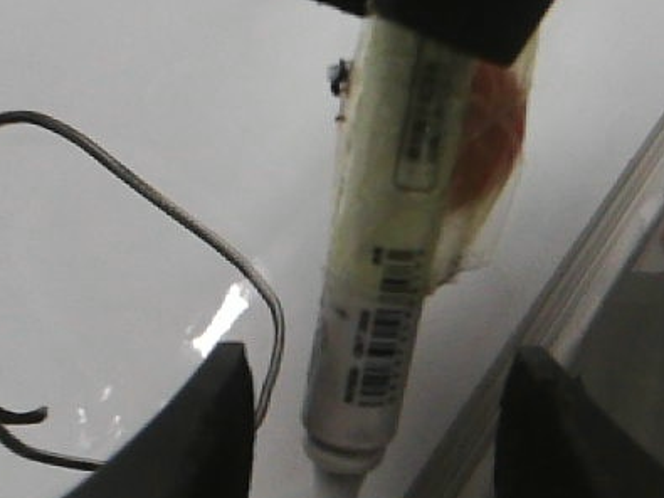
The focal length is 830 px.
whether the spot at (511, 69) is farther from the viewer than the spot at (427, 475)
Answer yes or no. -> No.
Of the spot at (41, 275) and the spot at (584, 355), which has the smaller depth? -> The spot at (41, 275).
How far does the spot at (365, 322) lie from the point of view of this shot? -> 4.6 inches.
What is the depth value of the spot at (98, 278)? -> 8.5 inches.
